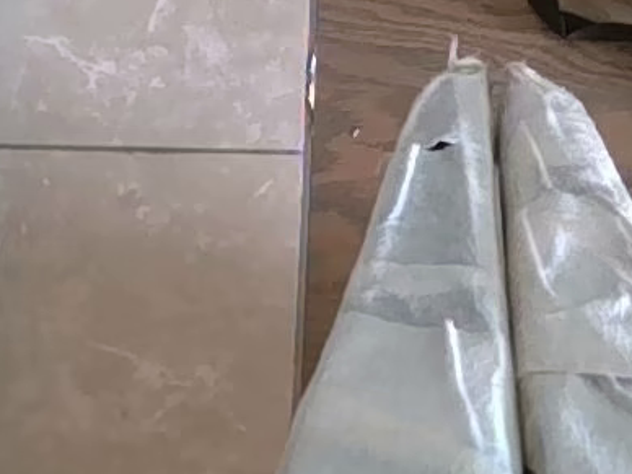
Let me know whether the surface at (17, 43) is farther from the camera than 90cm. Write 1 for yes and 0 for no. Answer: 0
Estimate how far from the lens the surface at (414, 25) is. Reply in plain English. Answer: Its depth is about 67cm.
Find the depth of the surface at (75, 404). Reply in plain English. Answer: Approximately 65cm.
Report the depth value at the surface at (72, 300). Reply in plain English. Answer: Roughly 66cm from the viewpoint.
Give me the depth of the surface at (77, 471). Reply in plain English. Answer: About 65cm from the camera.
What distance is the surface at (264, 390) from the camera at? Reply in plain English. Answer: Maybe 64cm.
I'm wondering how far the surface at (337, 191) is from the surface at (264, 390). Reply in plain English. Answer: The distance is about 13cm.
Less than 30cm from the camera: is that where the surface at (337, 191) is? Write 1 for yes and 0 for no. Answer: 0
